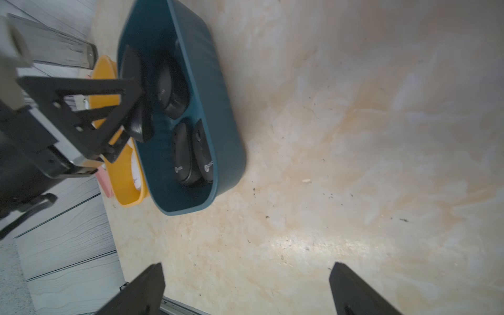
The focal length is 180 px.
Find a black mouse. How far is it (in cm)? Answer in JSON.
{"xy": [188, 174], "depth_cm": 25.8}
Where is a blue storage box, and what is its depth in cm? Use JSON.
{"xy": [177, 27], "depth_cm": 16.9}
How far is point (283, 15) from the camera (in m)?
0.173
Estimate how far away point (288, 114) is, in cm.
18.6
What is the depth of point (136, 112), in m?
0.179
